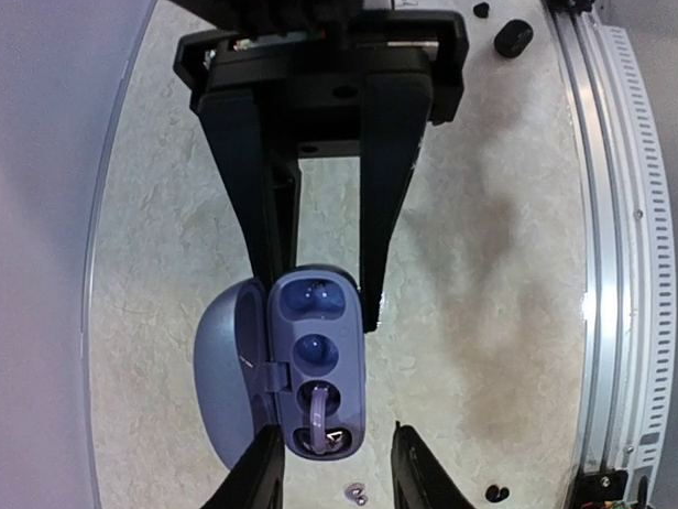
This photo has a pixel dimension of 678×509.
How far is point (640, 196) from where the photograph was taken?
342mm

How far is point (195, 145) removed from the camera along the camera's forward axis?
1.651 feet

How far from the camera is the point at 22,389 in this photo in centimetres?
40.5

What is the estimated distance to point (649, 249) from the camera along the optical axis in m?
0.33

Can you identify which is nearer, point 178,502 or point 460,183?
point 460,183

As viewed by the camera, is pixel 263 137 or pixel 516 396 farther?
pixel 516 396

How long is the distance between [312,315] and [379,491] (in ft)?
1.24

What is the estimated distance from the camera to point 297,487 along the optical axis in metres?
0.40

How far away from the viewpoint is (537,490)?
33.0 centimetres

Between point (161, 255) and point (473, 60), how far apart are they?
50.0 cm

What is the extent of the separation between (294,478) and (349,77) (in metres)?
0.45

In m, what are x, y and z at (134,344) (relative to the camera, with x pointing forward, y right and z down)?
(0.488, -0.301, 0.133)

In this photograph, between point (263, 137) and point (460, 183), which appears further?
point (460, 183)

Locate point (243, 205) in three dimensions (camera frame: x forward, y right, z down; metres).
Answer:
(0.112, -0.029, -0.015)

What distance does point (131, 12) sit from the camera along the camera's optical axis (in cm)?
57.9

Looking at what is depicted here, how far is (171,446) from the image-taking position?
45.2 cm

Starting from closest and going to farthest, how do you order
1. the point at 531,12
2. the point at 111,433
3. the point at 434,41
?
the point at 434,41 → the point at 531,12 → the point at 111,433

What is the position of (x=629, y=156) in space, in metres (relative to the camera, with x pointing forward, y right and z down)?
(0.350, 0.351, -0.116)

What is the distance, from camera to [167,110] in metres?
0.53

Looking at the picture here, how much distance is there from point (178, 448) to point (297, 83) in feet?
1.71

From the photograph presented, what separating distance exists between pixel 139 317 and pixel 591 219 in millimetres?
607

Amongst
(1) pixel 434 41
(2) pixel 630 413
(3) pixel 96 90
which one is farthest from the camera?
(3) pixel 96 90

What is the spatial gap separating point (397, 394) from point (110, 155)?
1.932ft
